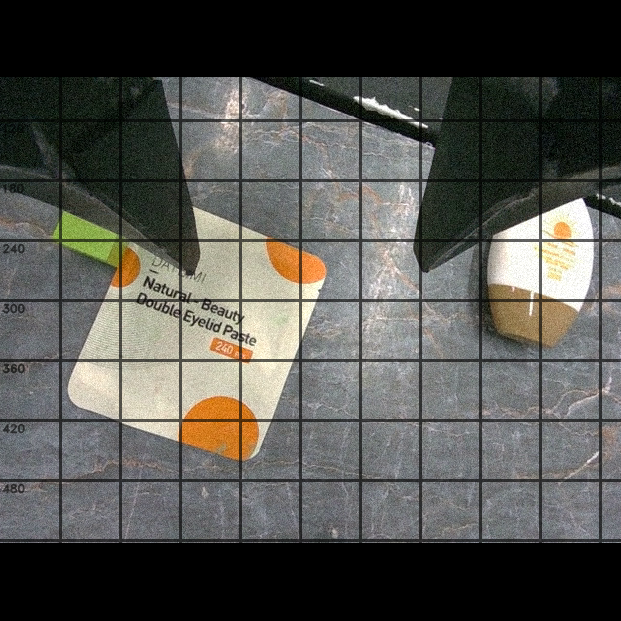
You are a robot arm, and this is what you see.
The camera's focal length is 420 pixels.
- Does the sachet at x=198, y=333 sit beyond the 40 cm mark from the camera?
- no
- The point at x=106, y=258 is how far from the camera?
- 18.4 cm
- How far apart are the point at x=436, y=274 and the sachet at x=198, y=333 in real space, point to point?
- 13.6 cm
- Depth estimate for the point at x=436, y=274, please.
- 24.2 cm
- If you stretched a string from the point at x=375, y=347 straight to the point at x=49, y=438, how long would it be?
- 17.0 cm
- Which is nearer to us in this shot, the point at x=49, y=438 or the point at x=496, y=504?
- the point at x=49, y=438
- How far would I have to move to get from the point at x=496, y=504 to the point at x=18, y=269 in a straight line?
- 28.5 cm
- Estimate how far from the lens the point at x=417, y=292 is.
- 23.9 cm
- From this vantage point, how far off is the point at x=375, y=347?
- 23.3 cm
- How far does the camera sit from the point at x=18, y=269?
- 19.9 cm
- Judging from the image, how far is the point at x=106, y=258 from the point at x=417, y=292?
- 16.2 cm
